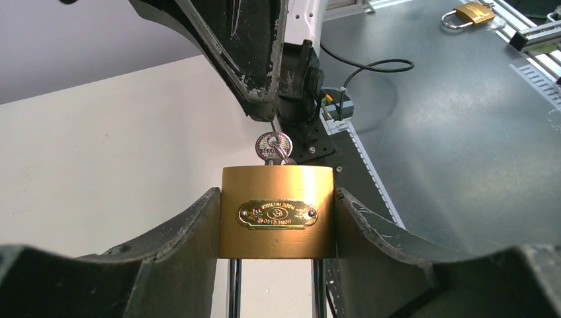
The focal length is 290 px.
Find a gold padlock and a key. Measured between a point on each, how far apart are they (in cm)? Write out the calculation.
Gold padlock: at (277, 202), depth ~ 13.6 cm
Key: at (273, 145), depth ~ 15.5 cm
Offset across the image ~ 2.8 cm
Depth offset = 15.5 - 13.6 = 1.9 cm
Distance = sqrt(offset across the image**2 + depth offset**2) = sqrt(2.8**2 + 1.9**2) = 3.4 cm
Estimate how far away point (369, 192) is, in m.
0.425
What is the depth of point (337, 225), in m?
0.128
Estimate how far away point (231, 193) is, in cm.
14.0
